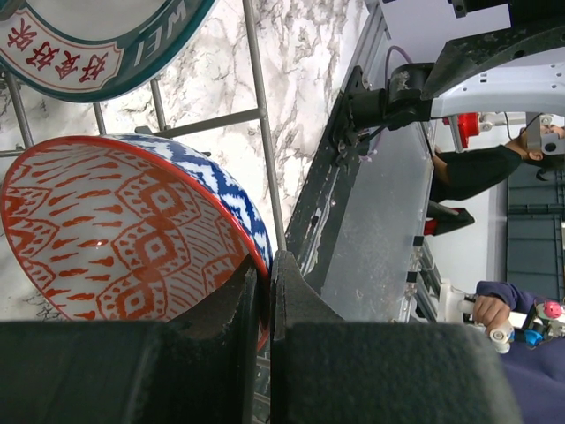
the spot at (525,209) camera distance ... 234.6 cm.
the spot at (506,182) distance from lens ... 251.6 cm.
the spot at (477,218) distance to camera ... 251.3 cm.
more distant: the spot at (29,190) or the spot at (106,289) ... The spot at (106,289).
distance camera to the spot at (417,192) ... 97.6 cm.
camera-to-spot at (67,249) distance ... 16.5 cm.
